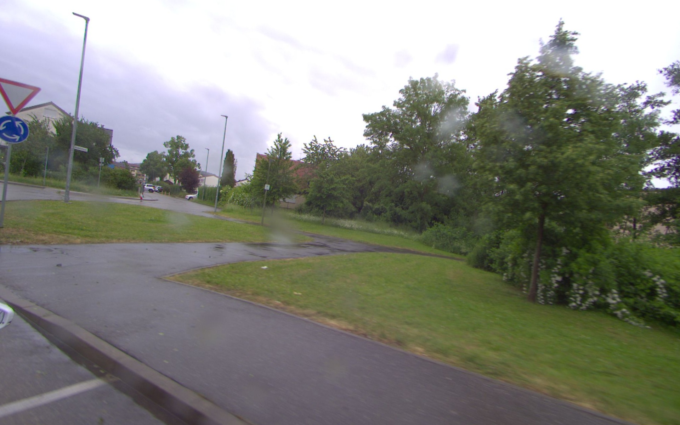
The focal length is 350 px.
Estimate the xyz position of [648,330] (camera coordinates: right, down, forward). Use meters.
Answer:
(6.91, 2.34, 7.86)

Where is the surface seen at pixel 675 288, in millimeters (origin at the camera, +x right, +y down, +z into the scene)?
(8090, 1539, 8475)

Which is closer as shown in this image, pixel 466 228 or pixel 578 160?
pixel 578 160

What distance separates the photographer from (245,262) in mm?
8827

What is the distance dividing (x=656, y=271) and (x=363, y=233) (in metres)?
21.0

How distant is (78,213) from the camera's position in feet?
42.0

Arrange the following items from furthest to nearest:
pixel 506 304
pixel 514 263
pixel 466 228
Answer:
pixel 466 228, pixel 514 263, pixel 506 304

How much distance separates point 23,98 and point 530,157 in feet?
40.9

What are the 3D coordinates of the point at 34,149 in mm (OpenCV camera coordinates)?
(-27489, -6245, 31310)

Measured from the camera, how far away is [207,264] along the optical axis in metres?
7.99

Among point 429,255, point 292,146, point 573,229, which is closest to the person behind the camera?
point 573,229

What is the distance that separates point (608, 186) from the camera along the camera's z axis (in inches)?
332

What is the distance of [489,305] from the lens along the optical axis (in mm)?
7866

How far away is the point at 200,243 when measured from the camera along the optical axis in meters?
11.2

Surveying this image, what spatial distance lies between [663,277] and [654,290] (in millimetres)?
452

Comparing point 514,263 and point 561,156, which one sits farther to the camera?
point 514,263

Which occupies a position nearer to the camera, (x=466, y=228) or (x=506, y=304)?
(x=506, y=304)

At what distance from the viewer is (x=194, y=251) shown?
9519 millimetres

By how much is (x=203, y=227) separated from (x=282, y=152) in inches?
772

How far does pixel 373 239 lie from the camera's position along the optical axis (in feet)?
81.0

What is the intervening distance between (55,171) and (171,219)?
38.3 meters

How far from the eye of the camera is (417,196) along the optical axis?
37.7m

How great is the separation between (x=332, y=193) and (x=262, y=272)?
2297 cm
